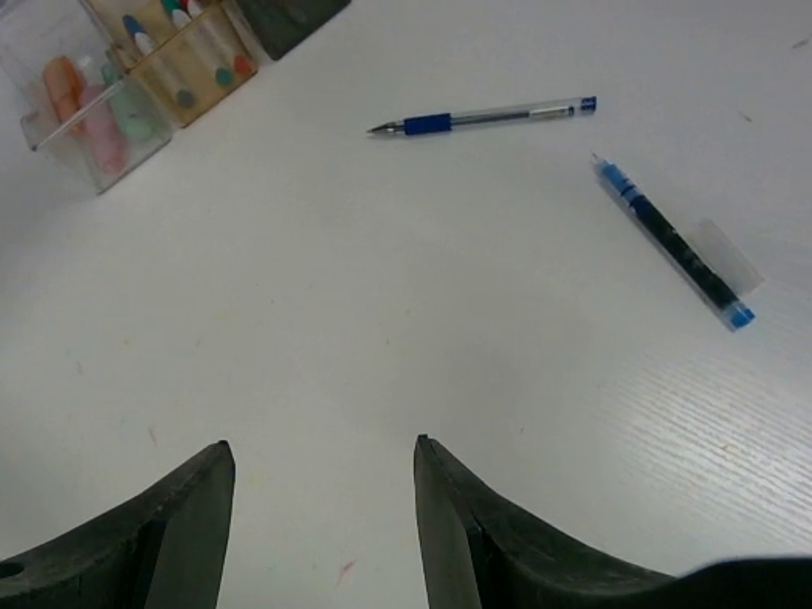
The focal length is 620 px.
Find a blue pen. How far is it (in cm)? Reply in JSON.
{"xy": [656, 223], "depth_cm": 31.4}
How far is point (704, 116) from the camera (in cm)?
32.9
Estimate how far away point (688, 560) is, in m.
0.270
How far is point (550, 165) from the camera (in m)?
0.350
